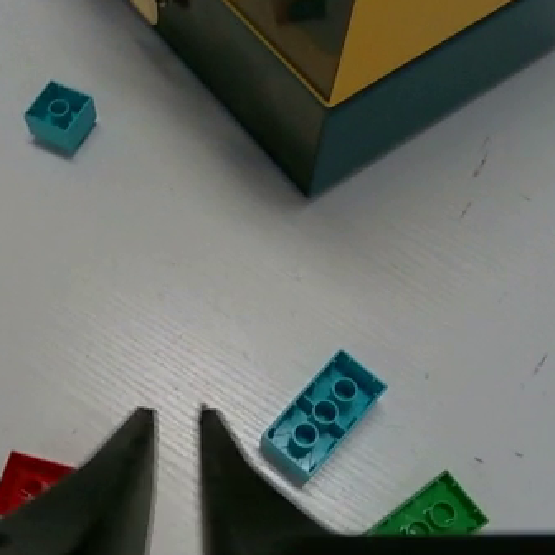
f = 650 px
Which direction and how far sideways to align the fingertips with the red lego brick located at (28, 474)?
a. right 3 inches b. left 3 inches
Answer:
b
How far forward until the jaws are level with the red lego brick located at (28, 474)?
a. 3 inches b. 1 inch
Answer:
a
